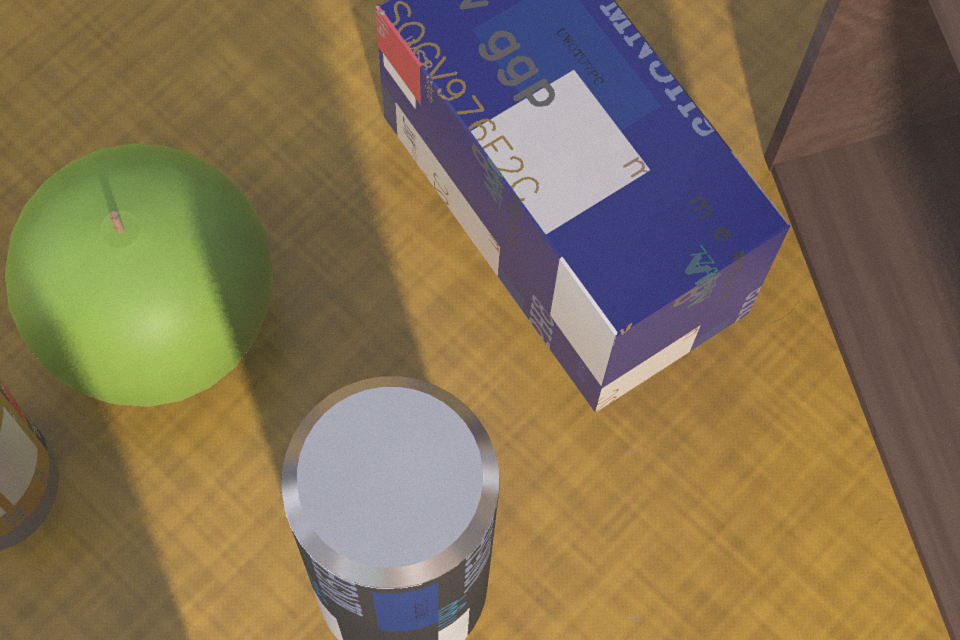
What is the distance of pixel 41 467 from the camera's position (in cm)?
53.7

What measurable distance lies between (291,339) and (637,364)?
115 mm

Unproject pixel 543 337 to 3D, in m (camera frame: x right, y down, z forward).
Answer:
(0.021, 0.006, 0.578)

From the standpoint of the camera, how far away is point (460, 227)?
594 millimetres

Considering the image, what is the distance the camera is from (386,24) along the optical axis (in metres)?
0.54

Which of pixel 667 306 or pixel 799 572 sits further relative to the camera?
pixel 799 572

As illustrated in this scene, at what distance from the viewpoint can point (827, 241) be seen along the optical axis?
0.59 metres

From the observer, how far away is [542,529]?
560 mm

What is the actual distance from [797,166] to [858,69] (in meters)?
0.06

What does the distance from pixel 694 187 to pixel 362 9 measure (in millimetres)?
163

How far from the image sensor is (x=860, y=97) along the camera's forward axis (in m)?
0.56

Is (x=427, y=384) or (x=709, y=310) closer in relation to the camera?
(x=427, y=384)

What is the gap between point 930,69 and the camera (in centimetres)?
56.0

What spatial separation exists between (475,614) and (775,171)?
18.6 centimetres

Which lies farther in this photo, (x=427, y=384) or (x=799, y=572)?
(x=799, y=572)

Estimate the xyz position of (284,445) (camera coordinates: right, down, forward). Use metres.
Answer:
(-0.063, 0.040, 0.567)

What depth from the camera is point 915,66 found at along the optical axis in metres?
0.55
